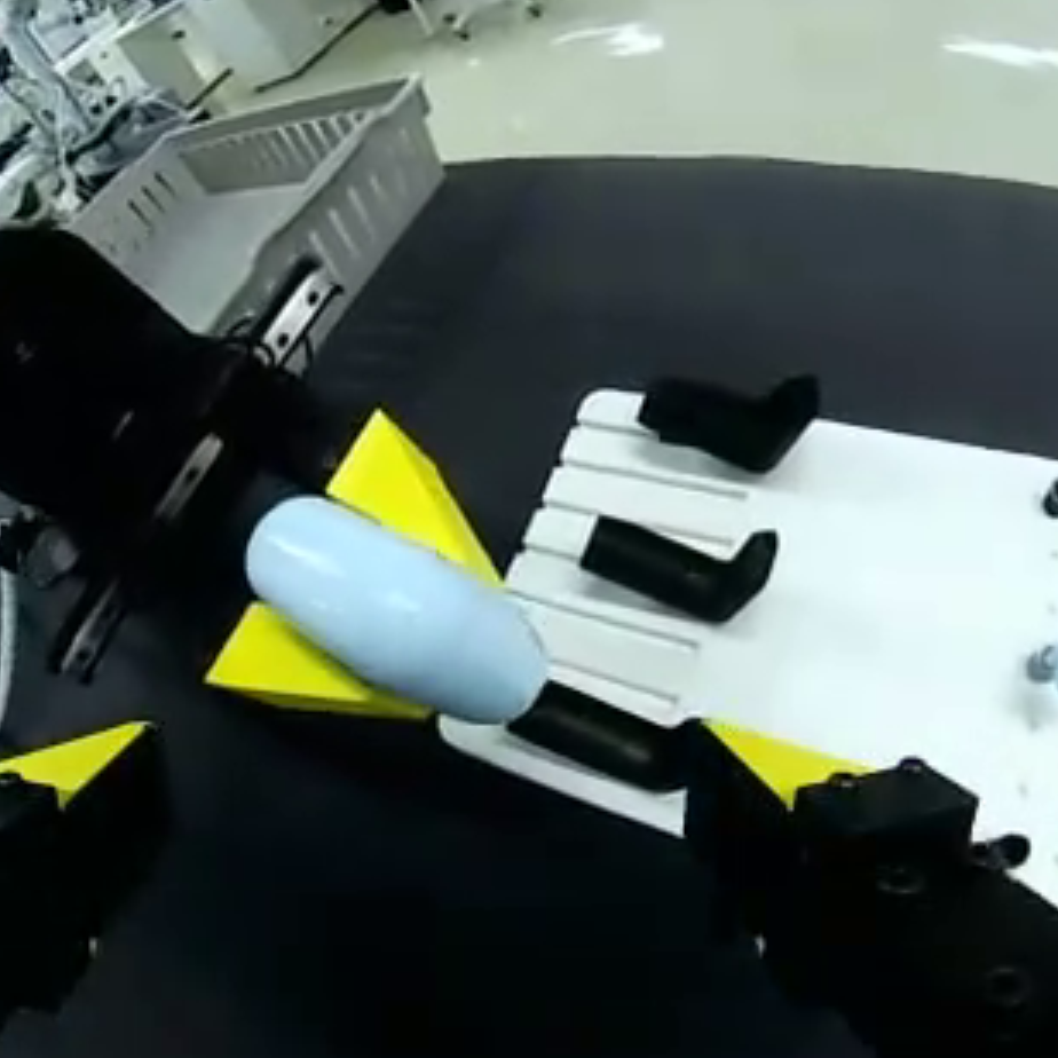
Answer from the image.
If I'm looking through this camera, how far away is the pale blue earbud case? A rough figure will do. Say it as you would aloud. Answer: One hundred seven millimetres
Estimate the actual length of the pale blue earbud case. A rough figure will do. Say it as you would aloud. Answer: Fifty-four millimetres
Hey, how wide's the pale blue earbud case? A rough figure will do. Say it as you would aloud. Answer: Twenty-three millimetres
